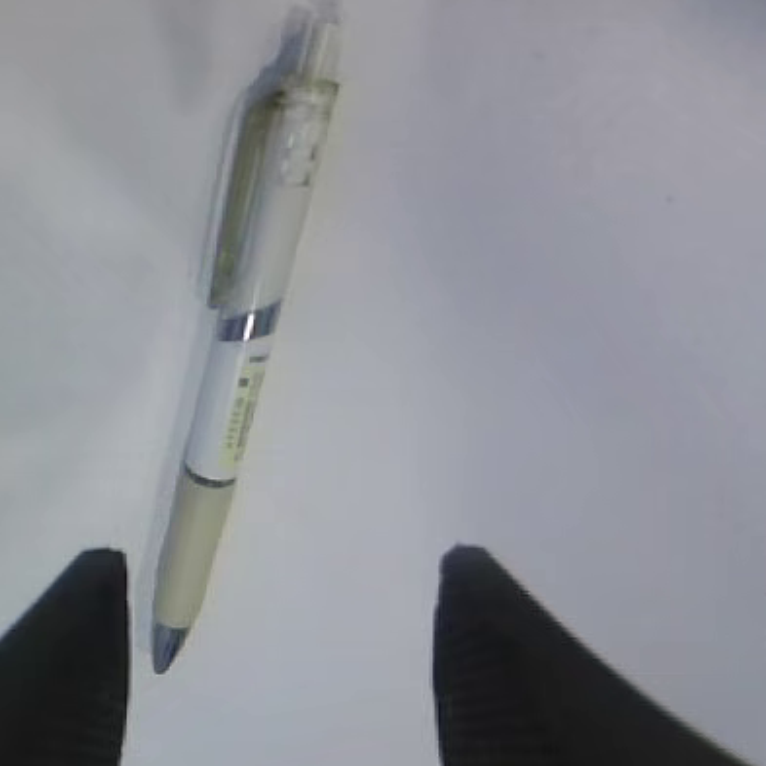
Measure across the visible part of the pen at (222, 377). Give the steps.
True size ~ 14.3 cm
Edges: (152, 658), (311, 22)
Apparent size = sqrt((311 - 152)**2 + (658 - 22)**2) = 656 px
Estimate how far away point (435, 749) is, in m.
0.244
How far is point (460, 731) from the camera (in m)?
0.108
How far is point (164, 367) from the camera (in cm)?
20.1
